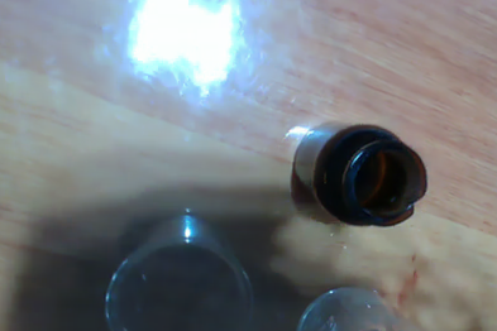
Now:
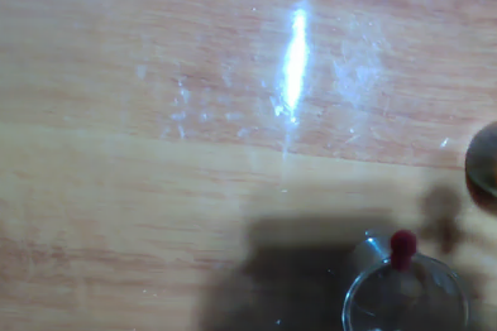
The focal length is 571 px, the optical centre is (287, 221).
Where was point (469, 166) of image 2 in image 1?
[297, 161]
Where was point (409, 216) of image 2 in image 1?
[225, 200]
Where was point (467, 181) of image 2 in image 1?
[292, 177]
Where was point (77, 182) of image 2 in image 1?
out of view
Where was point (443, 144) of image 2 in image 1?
[275, 132]
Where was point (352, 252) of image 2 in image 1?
[153, 227]
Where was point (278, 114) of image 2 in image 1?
[101, 53]
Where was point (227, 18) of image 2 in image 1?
out of view
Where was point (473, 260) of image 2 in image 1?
[282, 261]
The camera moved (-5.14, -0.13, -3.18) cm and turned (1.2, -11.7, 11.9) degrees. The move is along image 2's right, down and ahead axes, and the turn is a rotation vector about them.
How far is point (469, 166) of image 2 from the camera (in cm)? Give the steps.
Same point in image 1: (297, 161)
Lens distortion: small
Without the rotation = (297, 161) rotated by (-1.2, 11.7, -11.9) degrees = (403, 159)
Disparity in x = 403 - 469 = -66 px
Pixels from centre = 403 - 287 = 116 px
Depth = (focal length × move right - pixels from centre × move ahead) / disparity = (571 × (-5.14) - 116 × (-3.18)) / (-66) = (-2934.94 - (-368.88)) / (-66) = -2566.06 / (-66) = 38.9 cm
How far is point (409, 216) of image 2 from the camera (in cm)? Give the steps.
Same point in image 1: (225, 200)
Lens distortion: small
Without the rotation = (225, 200) rotated by (-1.2, 11.7, -11.9) degrees = (339, 213)
Disparity in x = 339 - 409 = -70 px
Pixels from centre = 339 - 287 = 52 px
Depth = (focal length × move right - pixels from centre × move ahead) / disparity = (571 × (-5.14) - 52 × (-3.18)) / (-70) = (-2934.94 - (-165.36)) / (-70) = -2769.58 / (-70) = 39.6 cm
